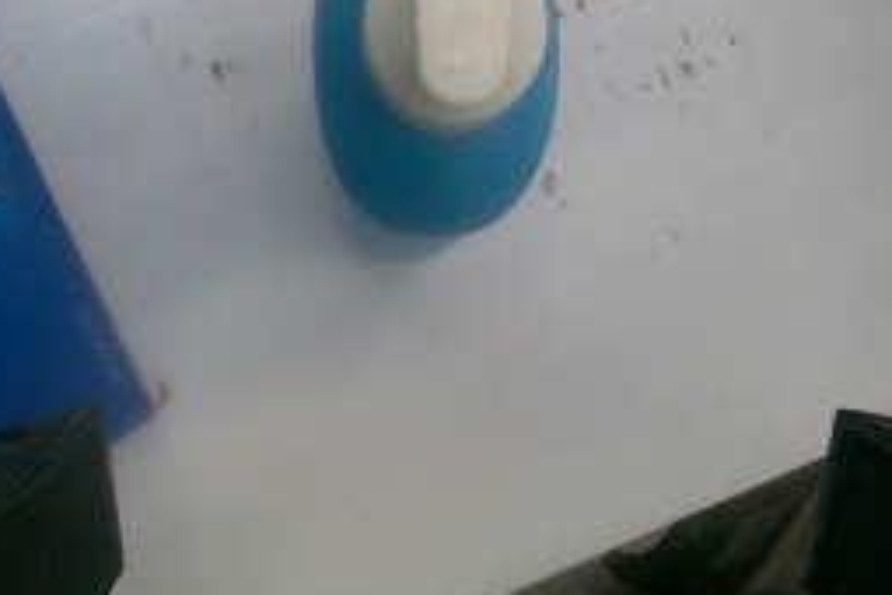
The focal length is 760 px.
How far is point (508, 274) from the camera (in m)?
0.327
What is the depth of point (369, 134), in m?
0.151
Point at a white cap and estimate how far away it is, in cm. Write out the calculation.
Pixel: (452, 12)
Endpoints: (365, 47), (543, 47)
Size in pixels = 543 - 365 = 178 px
True size ≈ 3.2 cm
Distance = focal length · true size / size in pixels = 760 · 3.2 / 178 = 13.7 cm
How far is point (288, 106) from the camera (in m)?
0.312
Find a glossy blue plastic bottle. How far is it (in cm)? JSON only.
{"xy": [432, 180], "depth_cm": 15.6}
